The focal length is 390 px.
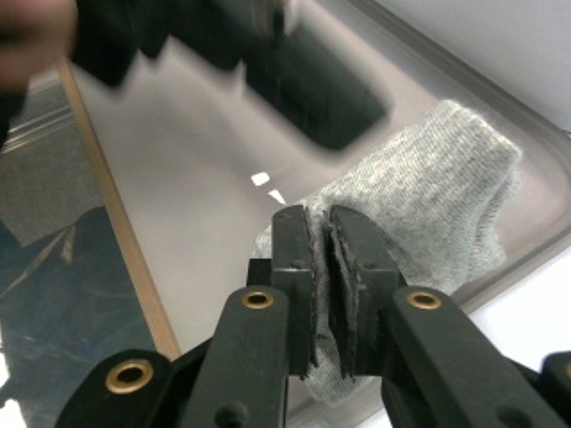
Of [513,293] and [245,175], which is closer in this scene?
[513,293]

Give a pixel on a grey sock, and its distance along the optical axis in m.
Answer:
[441,179], 0.080 m

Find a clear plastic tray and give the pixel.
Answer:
[568, 168]

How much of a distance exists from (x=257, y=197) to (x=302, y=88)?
6.1 cm

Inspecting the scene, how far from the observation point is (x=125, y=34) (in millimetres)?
87

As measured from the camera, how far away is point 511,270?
0.429 ft

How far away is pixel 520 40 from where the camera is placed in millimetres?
152

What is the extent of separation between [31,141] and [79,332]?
10.8 cm

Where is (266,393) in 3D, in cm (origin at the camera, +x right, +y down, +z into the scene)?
(-0.2, 2.2, 4.7)

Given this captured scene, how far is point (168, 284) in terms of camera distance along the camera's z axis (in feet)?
0.459

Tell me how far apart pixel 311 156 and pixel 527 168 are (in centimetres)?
8.5

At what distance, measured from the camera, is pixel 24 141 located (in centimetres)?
18.8

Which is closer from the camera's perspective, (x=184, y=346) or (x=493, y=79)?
(x=184, y=346)

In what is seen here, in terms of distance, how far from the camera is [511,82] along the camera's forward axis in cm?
16.6

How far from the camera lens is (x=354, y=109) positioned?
10.7 centimetres

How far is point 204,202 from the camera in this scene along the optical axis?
158 mm

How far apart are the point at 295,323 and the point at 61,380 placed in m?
0.098

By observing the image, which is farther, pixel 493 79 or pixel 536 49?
pixel 493 79

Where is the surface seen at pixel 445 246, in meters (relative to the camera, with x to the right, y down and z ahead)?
(0.035, 0.007, 0.084)
